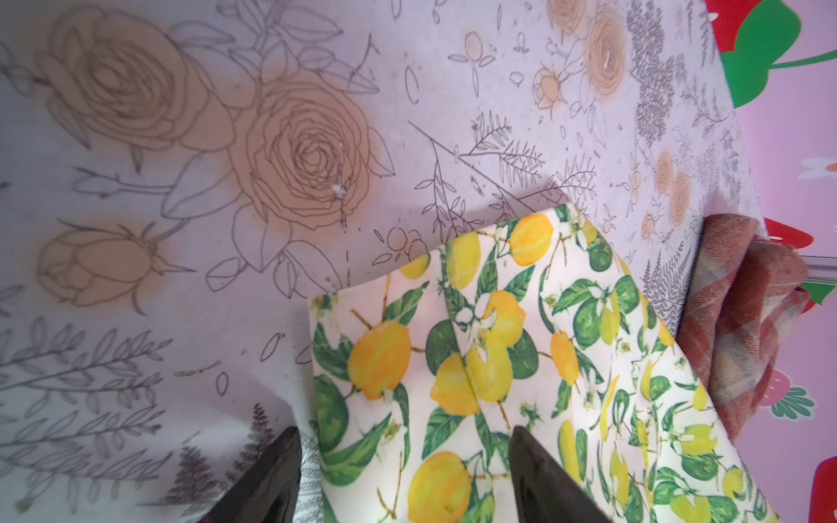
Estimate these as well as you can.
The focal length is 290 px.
Relative to the gripper, the lemon-print skirt at (512, 331) is on the right.
With the plaid cloth at (748, 298) as the reference, the lemon-print skirt at (512, 331) lies to the left in the picture.
Pushing the lemon-print skirt at (512, 331) to the plaid cloth at (748, 298) moves it, in depth from the camera, farther
